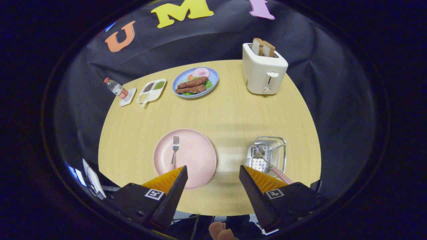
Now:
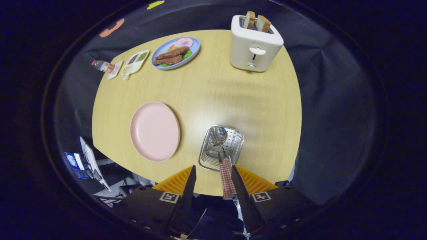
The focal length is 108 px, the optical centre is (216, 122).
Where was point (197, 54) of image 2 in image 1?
[217, 84]
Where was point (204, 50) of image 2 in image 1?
[222, 79]
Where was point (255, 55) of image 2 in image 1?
[270, 79]
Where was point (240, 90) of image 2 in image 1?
[262, 113]
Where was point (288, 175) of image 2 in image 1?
[318, 176]
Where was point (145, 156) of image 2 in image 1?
hidden
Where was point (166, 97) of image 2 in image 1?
[195, 125]
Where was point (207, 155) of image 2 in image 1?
hidden
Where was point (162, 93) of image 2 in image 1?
[189, 121]
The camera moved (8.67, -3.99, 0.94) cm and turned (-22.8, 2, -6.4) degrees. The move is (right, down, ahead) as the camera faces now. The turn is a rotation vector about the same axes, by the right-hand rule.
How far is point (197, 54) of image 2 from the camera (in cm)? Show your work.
Same point in image 1: (217, 84)
Lens distortion: too large to triangulate
Depth by eye ~ 31.4 cm
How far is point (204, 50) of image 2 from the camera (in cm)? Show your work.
Same point in image 1: (222, 79)
Lens distortion: too large to triangulate
Depth by eye ~ 31.3 cm
